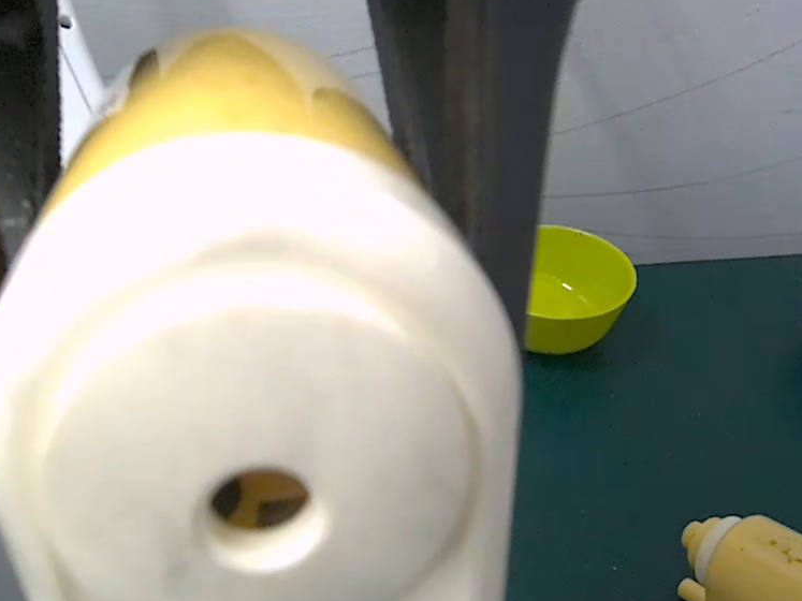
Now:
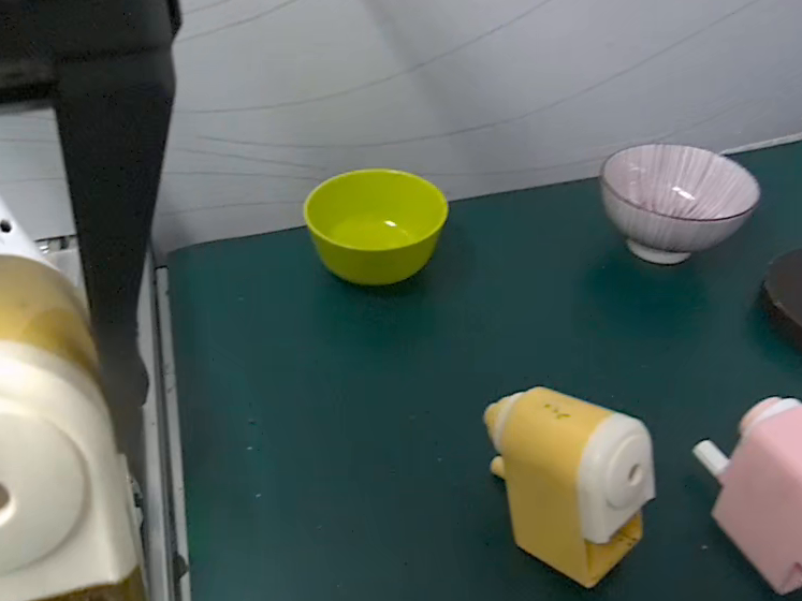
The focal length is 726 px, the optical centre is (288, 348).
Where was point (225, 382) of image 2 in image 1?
hidden
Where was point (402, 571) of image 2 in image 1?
out of view
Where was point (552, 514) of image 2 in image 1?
out of view
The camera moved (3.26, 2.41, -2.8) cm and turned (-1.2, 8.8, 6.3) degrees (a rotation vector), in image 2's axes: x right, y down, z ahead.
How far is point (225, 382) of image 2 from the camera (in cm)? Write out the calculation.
Same point in image 1: hidden, so can't triangulate
Depth ≈ 52.3 cm
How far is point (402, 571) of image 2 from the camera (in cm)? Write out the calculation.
Same point in image 1: out of view, so can't triangulate
Depth ≈ 40.8 cm
